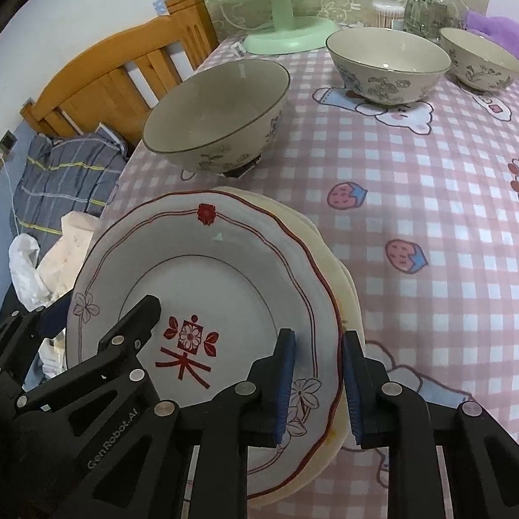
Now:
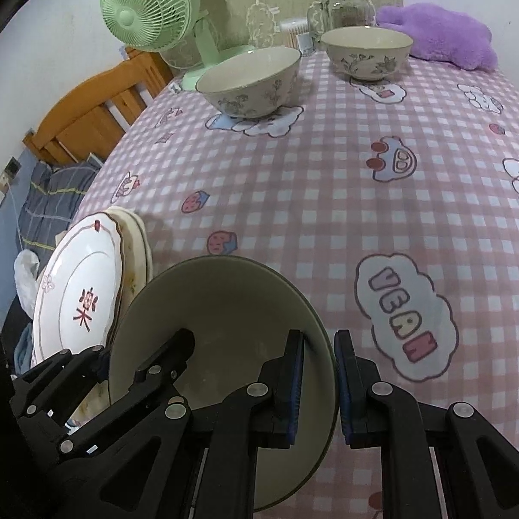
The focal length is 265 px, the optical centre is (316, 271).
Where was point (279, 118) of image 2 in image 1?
[410, 111]
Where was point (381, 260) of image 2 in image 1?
out of view
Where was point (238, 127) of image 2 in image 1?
[365, 110]
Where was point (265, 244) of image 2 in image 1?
[455, 261]
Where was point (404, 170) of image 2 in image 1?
out of view
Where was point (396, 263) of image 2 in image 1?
out of view
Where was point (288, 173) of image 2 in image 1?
[450, 182]
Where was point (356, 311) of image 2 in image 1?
out of view
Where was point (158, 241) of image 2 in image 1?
hidden
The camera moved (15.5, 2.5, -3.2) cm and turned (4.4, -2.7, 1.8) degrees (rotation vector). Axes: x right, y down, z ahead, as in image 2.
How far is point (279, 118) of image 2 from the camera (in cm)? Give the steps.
In image 1: (410, 111)
Lens distortion: too large to triangulate
Depth by eye ≈ 28.1 cm
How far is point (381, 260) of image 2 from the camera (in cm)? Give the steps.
In image 1: out of view, so can't triangulate
Depth by eye ≈ 19.2 cm
